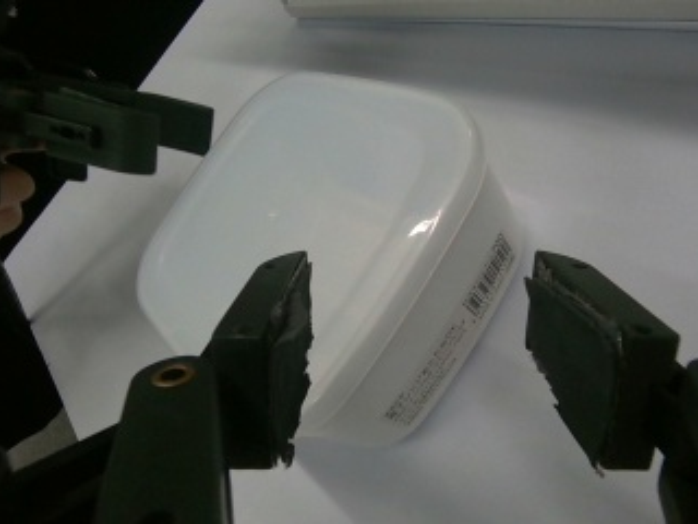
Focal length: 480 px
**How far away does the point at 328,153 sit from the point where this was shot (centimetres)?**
15.8 centimetres

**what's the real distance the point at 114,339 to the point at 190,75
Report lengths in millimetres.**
244 millimetres

